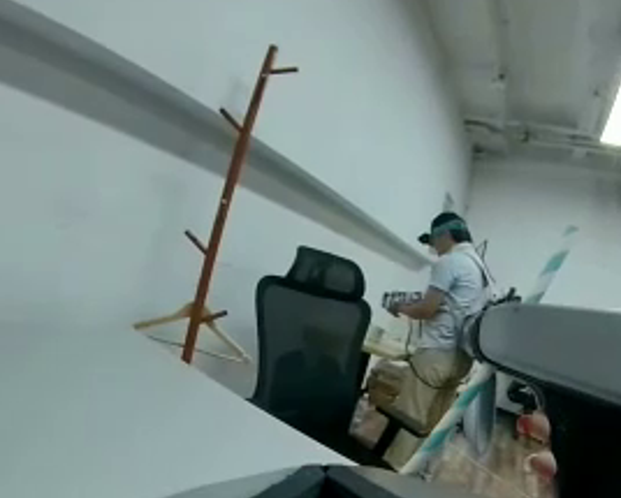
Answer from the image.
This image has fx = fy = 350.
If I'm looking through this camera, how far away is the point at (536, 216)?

Estimated at 3.61 metres.

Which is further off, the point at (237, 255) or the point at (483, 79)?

The point at (483, 79) is the farther one.

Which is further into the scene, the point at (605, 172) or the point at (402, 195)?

The point at (605, 172) is further.

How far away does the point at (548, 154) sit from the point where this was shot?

About 3.64 metres.

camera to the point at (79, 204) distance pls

I'd say 0.92 metres.

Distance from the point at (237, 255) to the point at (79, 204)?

Just about 0.69 metres.

